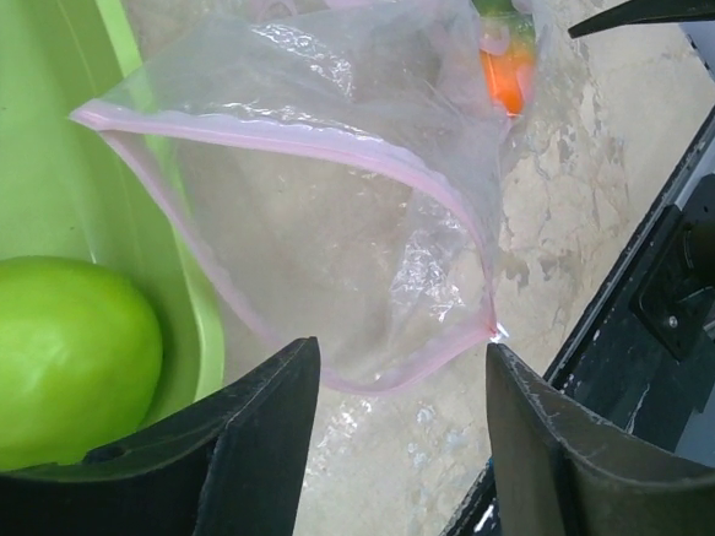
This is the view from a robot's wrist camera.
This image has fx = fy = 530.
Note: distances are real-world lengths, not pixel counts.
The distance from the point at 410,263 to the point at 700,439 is 29.1 centimetres.
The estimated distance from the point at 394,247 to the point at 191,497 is 26.7 centimetres.
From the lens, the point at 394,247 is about 32.7 centimetres away.
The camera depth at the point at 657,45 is 50.6 centimetres.
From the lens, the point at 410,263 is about 32.9 centimetres away.
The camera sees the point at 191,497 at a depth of 6.7 centimetres.
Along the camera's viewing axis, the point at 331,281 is 30.6 centimetres out.
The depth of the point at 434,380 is 32.0 centimetres.
